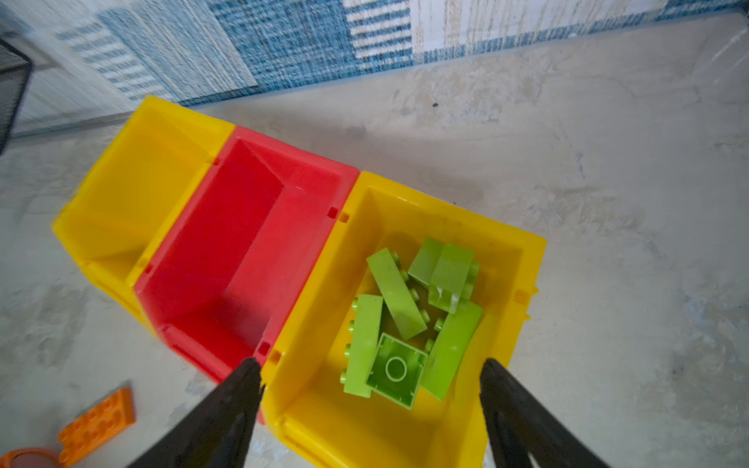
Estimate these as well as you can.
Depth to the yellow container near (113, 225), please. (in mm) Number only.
261

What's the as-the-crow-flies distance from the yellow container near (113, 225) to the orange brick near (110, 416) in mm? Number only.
166

